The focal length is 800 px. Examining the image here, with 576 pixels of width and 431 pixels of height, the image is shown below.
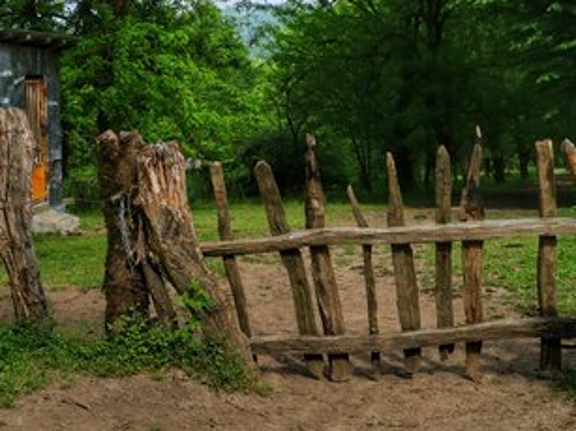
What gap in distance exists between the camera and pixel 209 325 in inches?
223

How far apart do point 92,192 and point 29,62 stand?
9.30 metres

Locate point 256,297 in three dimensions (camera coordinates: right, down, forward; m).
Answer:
(-0.37, 0.93, 9.20)

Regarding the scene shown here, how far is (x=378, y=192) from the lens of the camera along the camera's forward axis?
27.1m

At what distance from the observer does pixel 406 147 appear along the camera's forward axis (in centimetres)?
2534

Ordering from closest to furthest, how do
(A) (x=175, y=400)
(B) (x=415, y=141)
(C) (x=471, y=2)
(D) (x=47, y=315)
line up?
1. (A) (x=175, y=400)
2. (D) (x=47, y=315)
3. (C) (x=471, y=2)
4. (B) (x=415, y=141)

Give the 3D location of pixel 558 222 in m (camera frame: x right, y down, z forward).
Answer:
(1.86, 0.04, 5.69)

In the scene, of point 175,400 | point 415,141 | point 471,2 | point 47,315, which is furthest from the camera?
point 415,141

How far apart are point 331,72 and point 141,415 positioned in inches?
859

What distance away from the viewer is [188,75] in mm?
20373

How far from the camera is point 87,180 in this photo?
72.8 feet

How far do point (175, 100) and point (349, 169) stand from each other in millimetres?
11340

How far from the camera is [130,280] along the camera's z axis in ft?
19.3

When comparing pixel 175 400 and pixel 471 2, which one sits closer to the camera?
pixel 175 400

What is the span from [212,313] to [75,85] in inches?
603

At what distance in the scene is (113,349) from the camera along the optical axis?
5.72m

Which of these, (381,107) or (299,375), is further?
(381,107)

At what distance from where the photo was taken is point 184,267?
18.4 feet

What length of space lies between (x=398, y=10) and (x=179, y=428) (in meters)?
22.0

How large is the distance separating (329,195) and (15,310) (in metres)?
19.3

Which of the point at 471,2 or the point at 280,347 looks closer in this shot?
the point at 280,347

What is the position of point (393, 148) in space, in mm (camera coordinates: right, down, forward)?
(3329, -2138, 25831)

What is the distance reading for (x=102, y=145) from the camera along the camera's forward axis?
5.80 m
